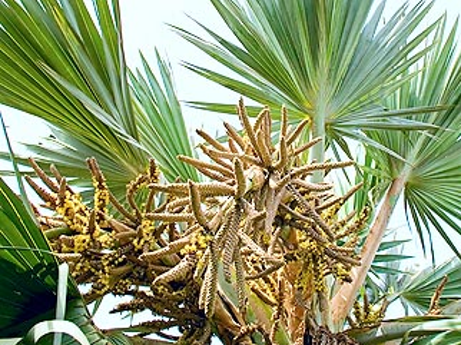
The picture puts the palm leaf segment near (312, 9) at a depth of 3.8 m.
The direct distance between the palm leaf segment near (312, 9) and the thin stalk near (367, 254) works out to 0.8 m.
